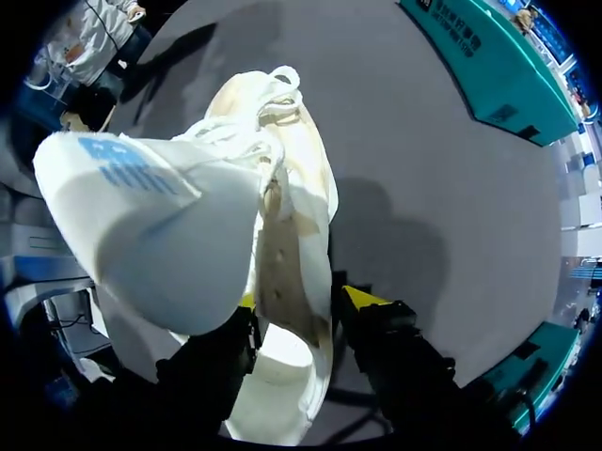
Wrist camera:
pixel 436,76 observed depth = 0.186 m.
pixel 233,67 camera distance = 0.200 m.
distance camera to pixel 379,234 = 0.171 m.
